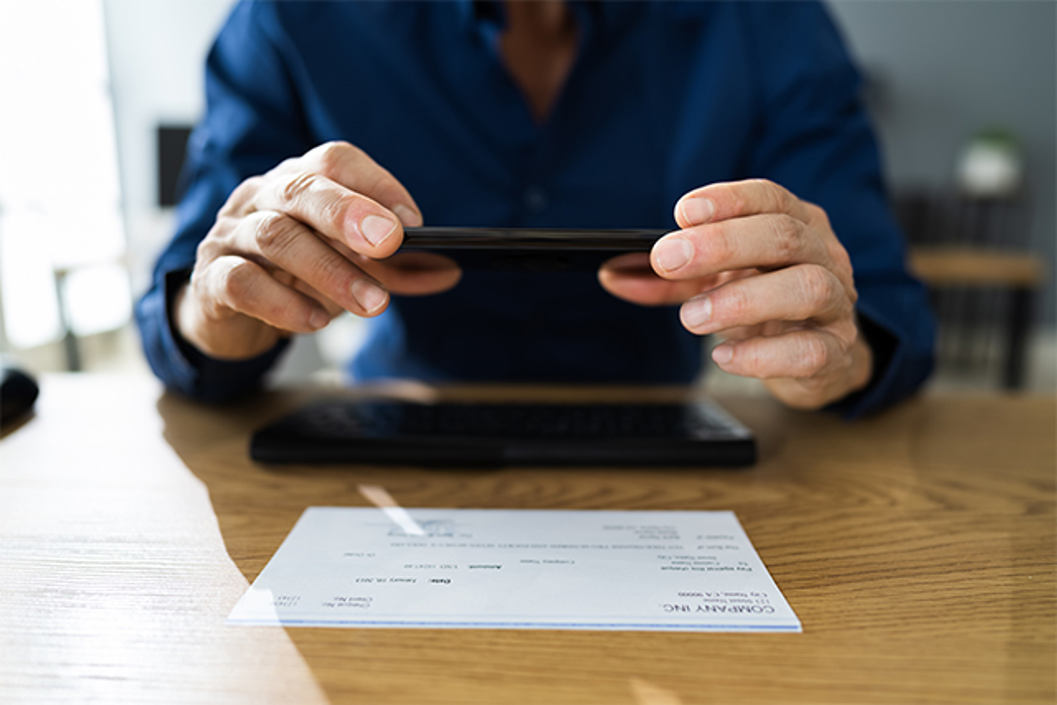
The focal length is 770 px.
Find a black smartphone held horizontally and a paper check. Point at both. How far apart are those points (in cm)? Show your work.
Black smartphone held horizontally: at (529, 245), depth ~ 33.8 cm
Paper check: at (516, 572), depth ~ 31.0 cm
Offset across the image ~ 13.5 cm
Depth offset = 33.8 - 31.0 = 2.8 cm
Distance = sqrt(offset across the image**2 + depth offset**2) = sqrt(13.5**2 + 2.8**2) = 13.8 cm
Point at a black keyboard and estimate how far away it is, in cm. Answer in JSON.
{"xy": [504, 435], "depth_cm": 42.5}
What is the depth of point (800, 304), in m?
0.371
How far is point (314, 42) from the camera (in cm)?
61.2
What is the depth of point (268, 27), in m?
0.610
